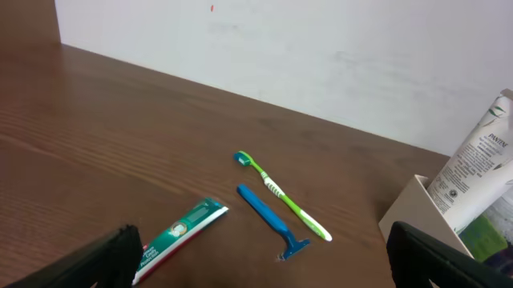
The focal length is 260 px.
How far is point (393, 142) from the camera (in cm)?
60.7
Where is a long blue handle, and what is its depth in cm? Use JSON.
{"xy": [275, 222], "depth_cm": 29.8}
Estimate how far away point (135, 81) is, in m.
0.55
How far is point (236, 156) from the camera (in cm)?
40.0
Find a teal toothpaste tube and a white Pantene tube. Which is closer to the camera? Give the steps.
Teal toothpaste tube: at (209, 209), depth ≈ 29.7 cm
White Pantene tube: at (473, 181), depth ≈ 25.0 cm
Depths: 25.0 < 29.7
Closer: white Pantene tube
